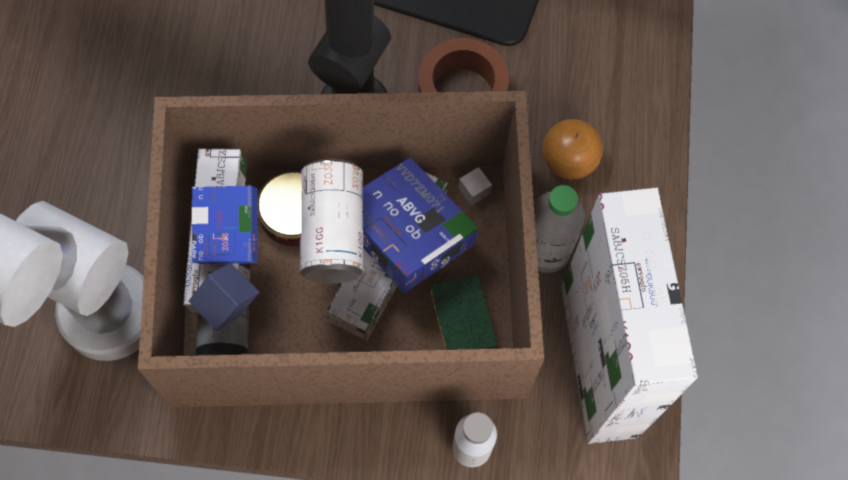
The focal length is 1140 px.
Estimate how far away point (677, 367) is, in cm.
102.2
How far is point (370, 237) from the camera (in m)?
1.249
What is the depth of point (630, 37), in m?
1.462
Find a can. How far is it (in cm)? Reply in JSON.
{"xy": [331, 221], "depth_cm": 119.4}
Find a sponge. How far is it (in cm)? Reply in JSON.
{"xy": [463, 314], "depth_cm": 129.6}
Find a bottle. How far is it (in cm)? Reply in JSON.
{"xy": [557, 227], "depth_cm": 123.4}
